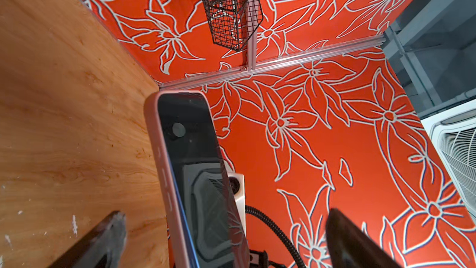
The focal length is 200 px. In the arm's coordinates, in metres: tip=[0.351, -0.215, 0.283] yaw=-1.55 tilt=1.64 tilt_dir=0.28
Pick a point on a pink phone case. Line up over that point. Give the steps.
Pink phone case: pixel (152, 114)
Spot straight below the gripper: left of the image
Gap right in the image ≈ -0.047 m (measured parallel to the ground, though from here the point appears right of the landing spot)
Gap up in the image ≈ 0.044 m
Image right, in the arm's axes = (cos(yaw), sin(yaw)) = (cos(-1.55), sin(-1.55)) = (0.021, -1.000)
Image up, in the arm's axes = (-sin(yaw), cos(yaw)) = (1.000, 0.021)
Move = gap right × image right + gap up × image up = -0.047 × (0.021, -1.000) + 0.044 × (1.000, 0.021) = (0.043, 0.048) m
Target = tip + move = (0.351, -0.215) + (0.043, 0.048) = (0.394, -0.167) m
Distance to move = √(0.043² + 0.048²) = 0.064 m
Lined up before moving (within 0.02 m)? 0.064 ≥ 0.02, so no
